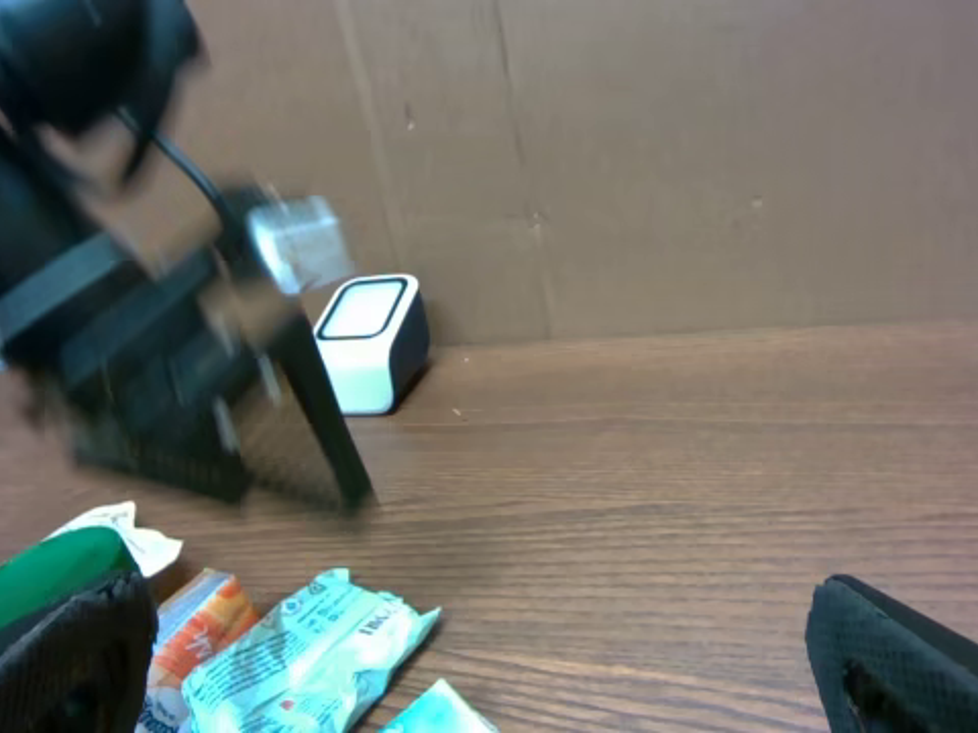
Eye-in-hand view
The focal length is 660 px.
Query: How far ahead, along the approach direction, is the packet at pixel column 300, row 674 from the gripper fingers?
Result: 14.3 cm.
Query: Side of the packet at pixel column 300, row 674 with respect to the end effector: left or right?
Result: Left.
